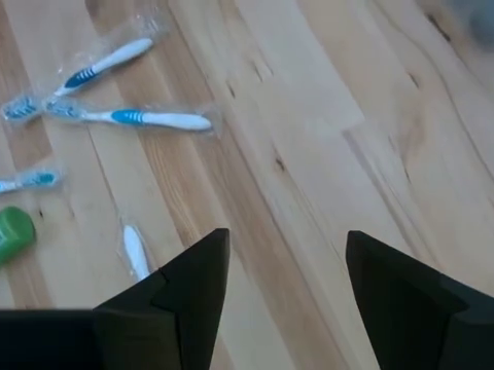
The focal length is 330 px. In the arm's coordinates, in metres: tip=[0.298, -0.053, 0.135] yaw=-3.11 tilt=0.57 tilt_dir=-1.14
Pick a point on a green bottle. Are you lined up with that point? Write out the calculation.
Green bottle: at (5, 234)
Going straight down, the gripper lands at: (318, 242)
Error right in the picture ≈ -0.268 m
Error up in the picture ≈ 0.005 m
Picture right, in the arm's axes = (cos(yaw), sin(yaw)) = (cos(-3.11), sin(-3.11)) = (-1.000, -0.032)
Picture up, in the arm's axes = (-sin(yaw), cos(yaw)) = (0.032, -1.000)
Move = error right × picture right + error up × picture up = -0.268 × (-1.000, -0.032) + 0.005 × (0.032, -1.000) = (0.268, 0.004) m
Target = tip + move = (0.298, -0.053) + (0.268, 0.004) = (0.566, -0.049) m
Length of the move = √(0.268² + 0.004²) = 0.268 m
Lined up (within 0.02 m)? 0.268 ≥ 0.02, so no
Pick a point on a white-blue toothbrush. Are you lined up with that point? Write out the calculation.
White-blue toothbrush: at (24, 108)
Going straight down, the gripper lands at: (318, 242)
Error right in the picture ≈ -0.273 m
Error up in the picture ≈ 0.126 m
Picture right, in the arm's axes = (cos(yaw), sin(yaw)) = (cos(-3.11), sin(-3.11)) = (-1.000, -0.032)
Picture up, in the arm's axes = (-sin(yaw), cos(yaw)) = (0.032, -1.000)
Move = error right × picture right + error up × picture up = -0.273 × (-1.000, -0.032) + 0.126 × (0.032, -1.000) = (0.277, -0.117) m
Target = tip + move = (0.298, -0.053) + (0.277, -0.117) = (0.575, -0.170) m
Length of the move = √(0.277² + (-0.117)²) = 0.301 m
Lined up (within 0.02 m)? 0.301 ≥ 0.02, so no
